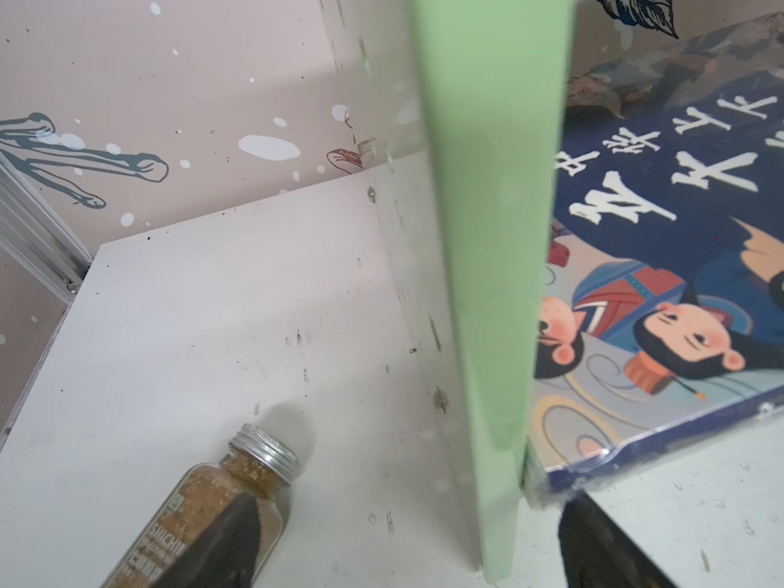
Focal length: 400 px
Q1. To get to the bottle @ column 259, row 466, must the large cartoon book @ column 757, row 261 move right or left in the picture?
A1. left

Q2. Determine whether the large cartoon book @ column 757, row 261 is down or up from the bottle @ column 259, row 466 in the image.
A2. up

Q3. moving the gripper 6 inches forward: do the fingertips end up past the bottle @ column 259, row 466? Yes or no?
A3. yes

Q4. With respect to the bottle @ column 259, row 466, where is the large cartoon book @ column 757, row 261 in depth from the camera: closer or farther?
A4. closer

